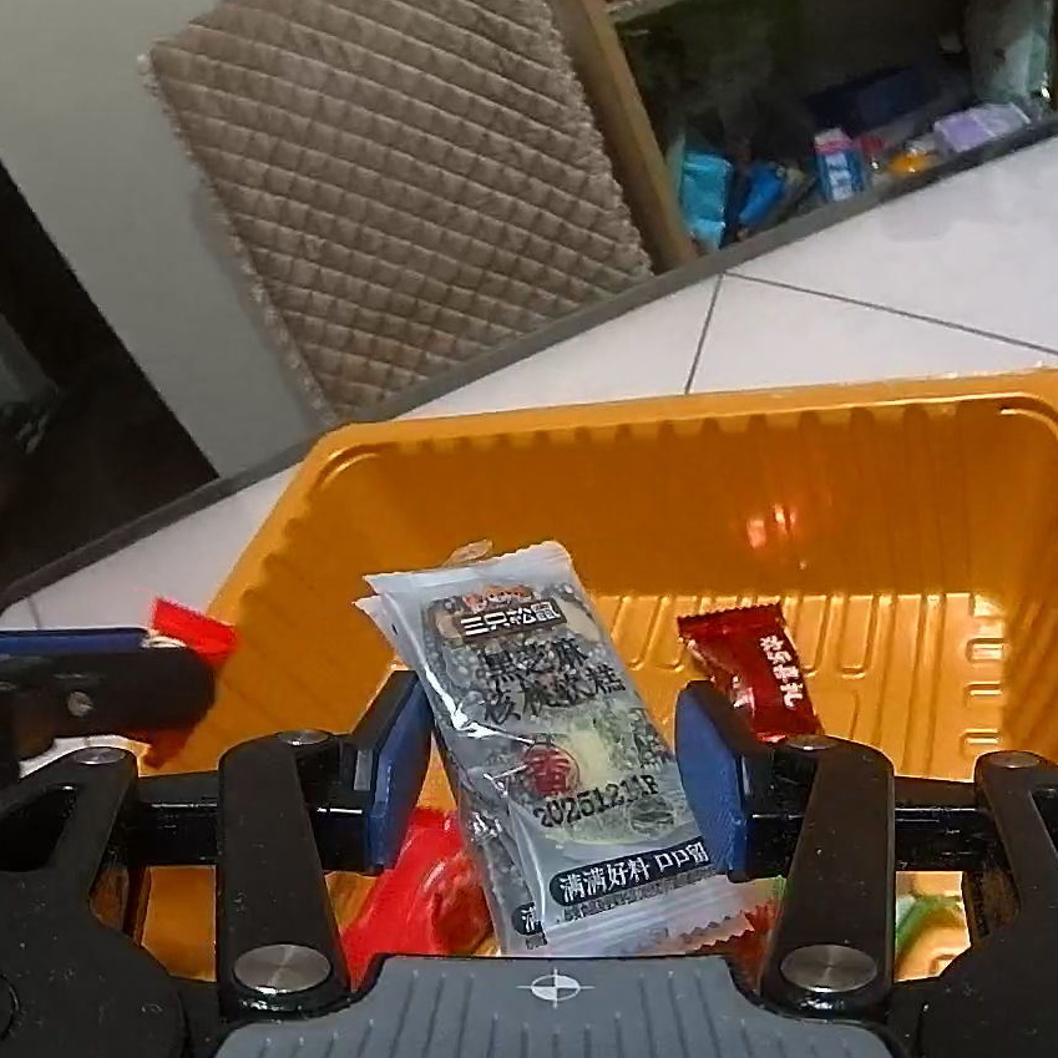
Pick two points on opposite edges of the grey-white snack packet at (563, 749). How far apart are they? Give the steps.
True span ~ 3.2 cm
Endpoints: (455, 795), (649, 714)
Span in the image = sqrt((649 - 455)**2 + (795 - 714)**2) = 210 px
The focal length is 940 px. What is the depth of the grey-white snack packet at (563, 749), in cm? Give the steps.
Depth = focal length * true span / span in the image = 940 * 3.2 / 210 = 14.3 cm
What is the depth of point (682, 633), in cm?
28.4
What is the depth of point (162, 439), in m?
2.290
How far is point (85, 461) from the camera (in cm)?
239.6
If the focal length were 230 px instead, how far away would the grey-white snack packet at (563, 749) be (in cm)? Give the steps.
Depth = focal length * true span / span in the image = 230 * 3.2 / 210 = 3.5 cm
